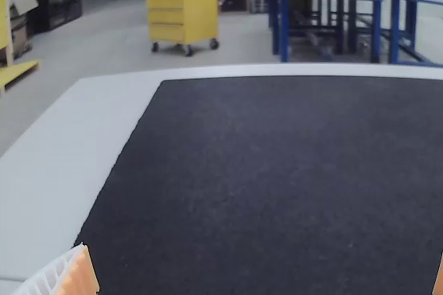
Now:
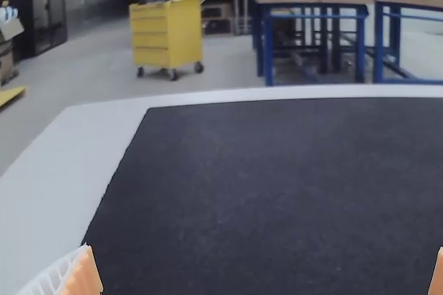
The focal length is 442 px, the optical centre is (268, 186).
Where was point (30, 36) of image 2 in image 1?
[44, 11]
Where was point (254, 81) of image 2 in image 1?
[270, 58]
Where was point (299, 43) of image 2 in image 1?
[315, 23]
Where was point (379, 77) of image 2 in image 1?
[394, 60]
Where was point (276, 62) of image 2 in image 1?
[292, 41]
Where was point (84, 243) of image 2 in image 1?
[93, 214]
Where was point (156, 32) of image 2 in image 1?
[172, 8]
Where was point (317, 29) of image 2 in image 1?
[334, 9]
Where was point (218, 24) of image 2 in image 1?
[234, 2]
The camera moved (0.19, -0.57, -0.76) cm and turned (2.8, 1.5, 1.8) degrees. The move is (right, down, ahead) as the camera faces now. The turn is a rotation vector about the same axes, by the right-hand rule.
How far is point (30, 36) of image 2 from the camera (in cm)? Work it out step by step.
In image 1: (44, 11)
Lens distortion: too large to triangulate
Depth ≈ 640.0 cm
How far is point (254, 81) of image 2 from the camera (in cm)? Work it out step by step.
In image 1: (270, 58)
Lens distortion: too large to triangulate
Depth ≈ 419.4 cm
